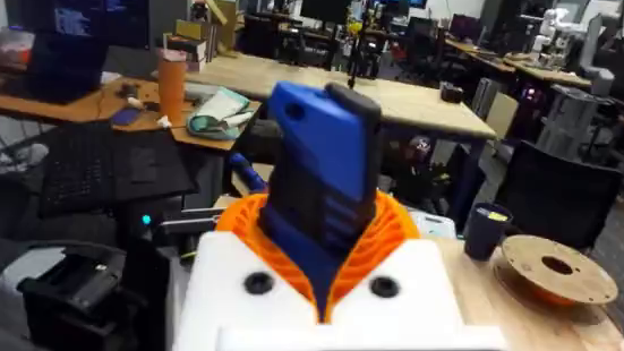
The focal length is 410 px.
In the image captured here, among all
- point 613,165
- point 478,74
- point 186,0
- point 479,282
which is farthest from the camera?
point 478,74

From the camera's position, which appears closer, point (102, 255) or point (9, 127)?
point (102, 255)

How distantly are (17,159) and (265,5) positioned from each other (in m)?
3.242

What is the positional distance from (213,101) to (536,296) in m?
1.289

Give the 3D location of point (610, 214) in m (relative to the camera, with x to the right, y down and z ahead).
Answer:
(2.343, 0.306, 3.242)

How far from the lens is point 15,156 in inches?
96.88

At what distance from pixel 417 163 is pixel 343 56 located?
2.346 meters

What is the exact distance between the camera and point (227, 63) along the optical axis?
277.1cm

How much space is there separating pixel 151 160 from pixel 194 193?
0.583 ft

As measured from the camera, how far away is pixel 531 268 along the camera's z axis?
76.6cm

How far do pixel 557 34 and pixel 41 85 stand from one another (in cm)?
513.2

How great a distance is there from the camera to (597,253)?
2.653m

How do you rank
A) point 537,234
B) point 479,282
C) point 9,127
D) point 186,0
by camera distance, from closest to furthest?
1. point 479,282
2. point 537,234
3. point 9,127
4. point 186,0

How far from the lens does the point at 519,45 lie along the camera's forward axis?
17.755ft

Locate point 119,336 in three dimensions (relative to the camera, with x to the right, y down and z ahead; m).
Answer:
(-0.155, 0.130, 0.334)

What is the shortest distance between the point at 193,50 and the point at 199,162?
3.652 ft

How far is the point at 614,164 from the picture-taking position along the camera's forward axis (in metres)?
3.839

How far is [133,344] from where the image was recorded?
1.136ft

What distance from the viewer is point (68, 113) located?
149.7 cm

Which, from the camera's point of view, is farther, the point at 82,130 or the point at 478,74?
the point at 478,74

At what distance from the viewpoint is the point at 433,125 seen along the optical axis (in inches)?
87.82

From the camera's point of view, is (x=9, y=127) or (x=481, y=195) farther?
(x=481, y=195)

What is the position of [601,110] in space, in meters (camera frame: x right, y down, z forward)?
(2.650, -0.597, 3.768)
